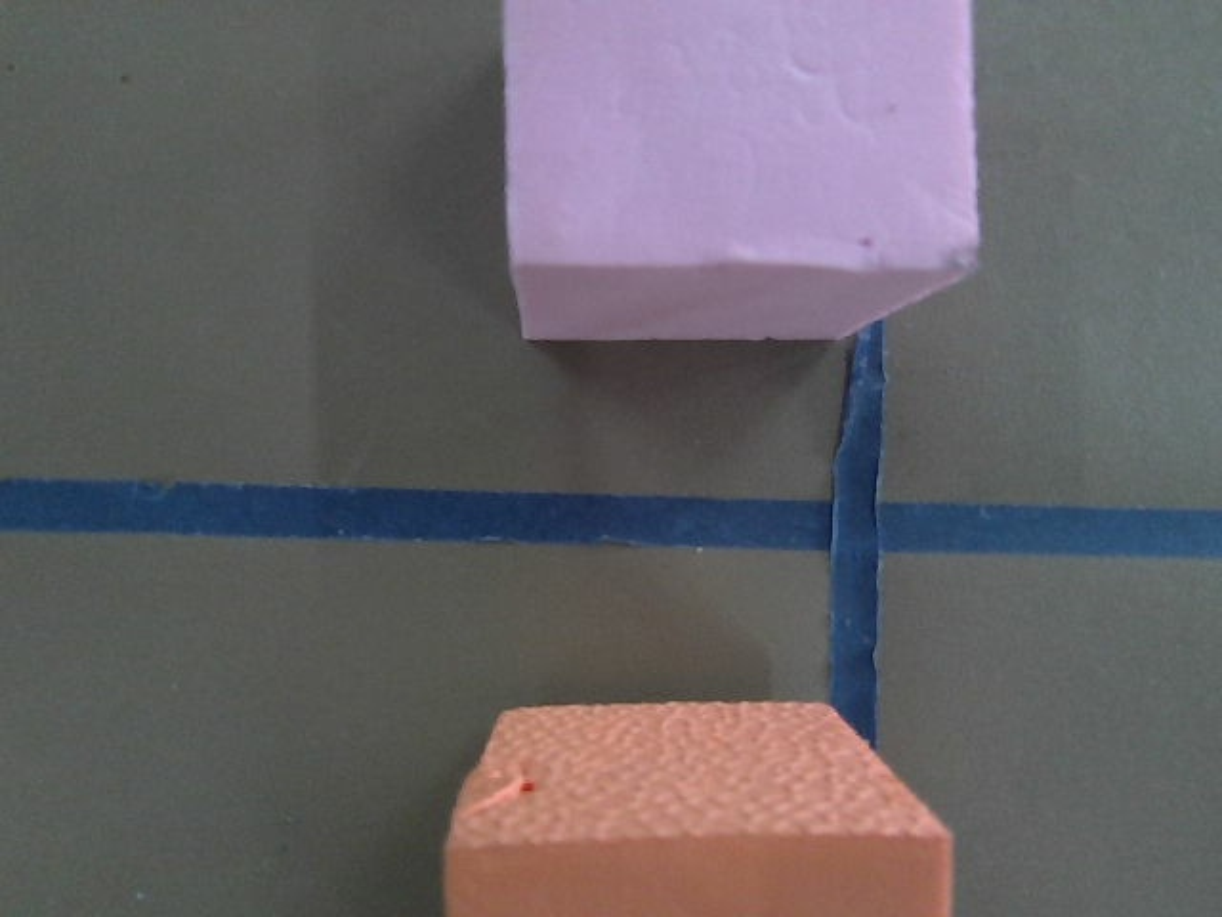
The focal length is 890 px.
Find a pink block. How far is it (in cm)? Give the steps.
Pixel: (737, 163)
Edge pixels: (506, 170), (976, 170)
Size in pixels = 976 - 506 = 470 px
Physical size ≈ 6.2 cm
Distance from the camera = focal length × physical size / size in pixels = 890 × 6.2 / 470 = 11.7 cm
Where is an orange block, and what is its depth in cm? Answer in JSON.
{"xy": [697, 809], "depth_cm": 11.1}
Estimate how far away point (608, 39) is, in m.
0.116
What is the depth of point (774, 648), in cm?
17.5
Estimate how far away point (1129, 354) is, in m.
0.182
